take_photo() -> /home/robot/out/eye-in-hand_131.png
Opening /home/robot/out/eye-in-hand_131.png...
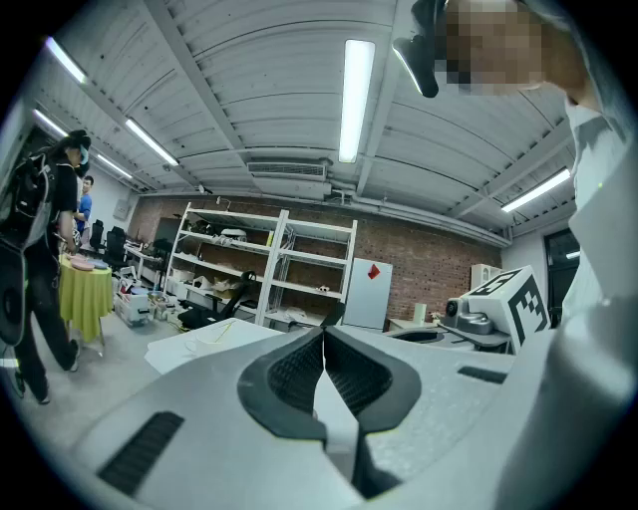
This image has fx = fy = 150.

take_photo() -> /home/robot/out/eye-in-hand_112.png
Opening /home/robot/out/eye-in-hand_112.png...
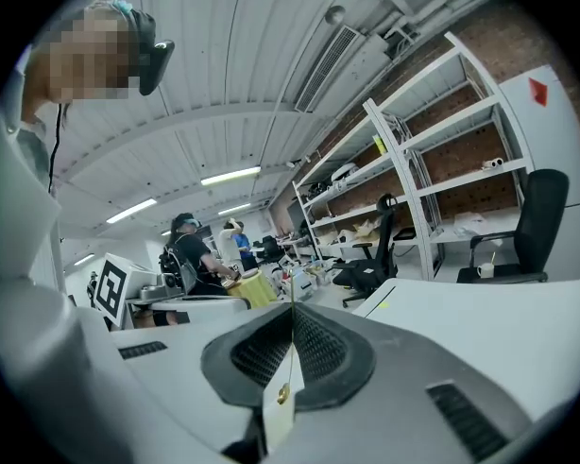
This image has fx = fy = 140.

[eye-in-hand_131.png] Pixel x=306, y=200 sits 2.7 m from the camera.
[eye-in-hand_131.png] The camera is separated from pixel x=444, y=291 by 2.4 m.
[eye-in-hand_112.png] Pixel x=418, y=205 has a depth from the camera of 1.0 m.
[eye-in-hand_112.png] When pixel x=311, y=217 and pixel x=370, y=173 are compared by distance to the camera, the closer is pixel x=370, y=173.
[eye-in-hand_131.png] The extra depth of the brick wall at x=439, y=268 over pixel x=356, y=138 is 1.2 m.
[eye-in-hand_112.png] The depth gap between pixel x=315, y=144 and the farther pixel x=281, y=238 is 2.6 m.
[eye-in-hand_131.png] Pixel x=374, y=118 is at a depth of 1.1 m.
